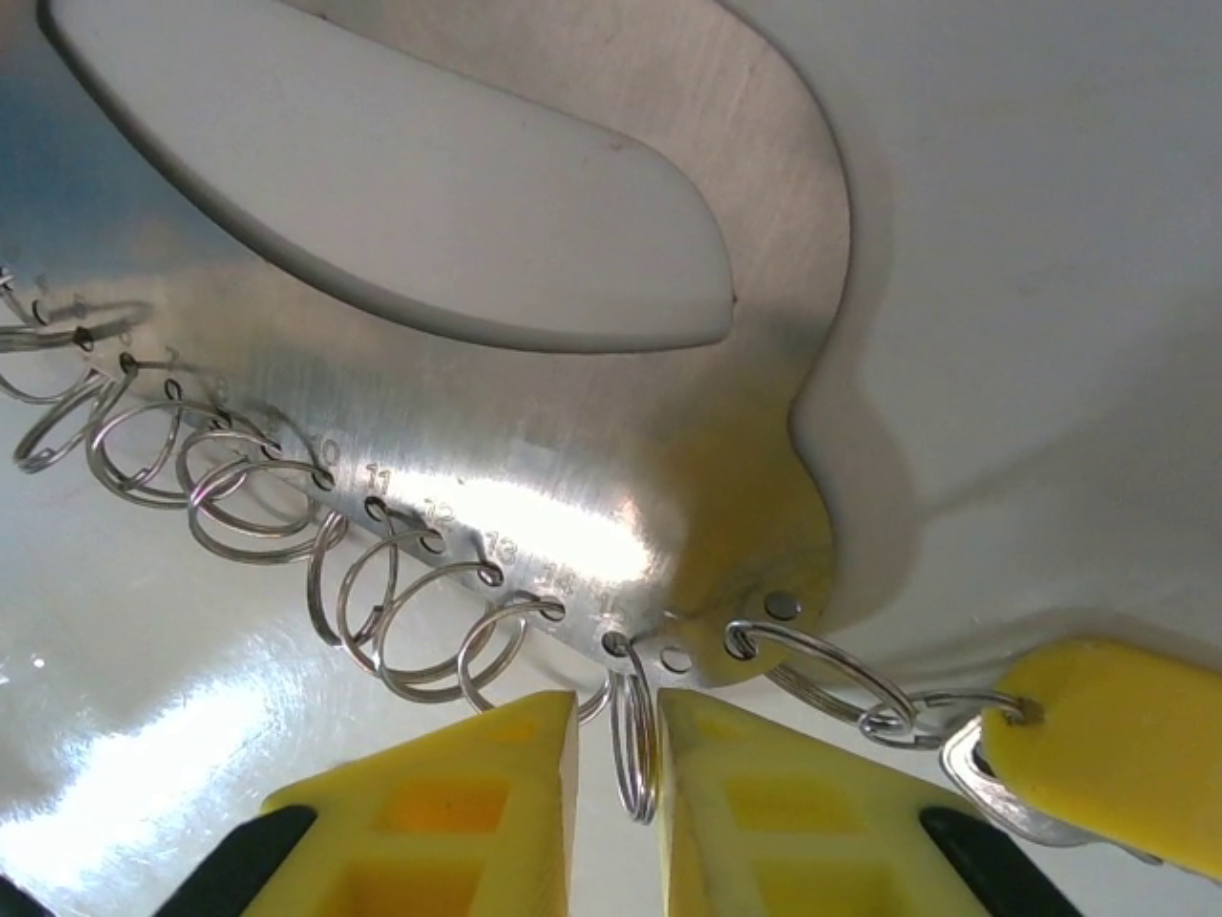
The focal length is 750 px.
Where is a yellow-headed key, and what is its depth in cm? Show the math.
Position in the image: (1117, 759)
Edge pixels: (1092, 830), (1151, 654)
Size in pixels = √((1151 − 1092)² + (830 − 654)²) = 186 px
Actual size ≈ 2.1 cm
Distance from the camera = focal length × actual size / size in pixels = 750 × 2.1 / 186 = 8.5 cm
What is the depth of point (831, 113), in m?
0.070
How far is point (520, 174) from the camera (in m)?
0.085
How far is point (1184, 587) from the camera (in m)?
0.075
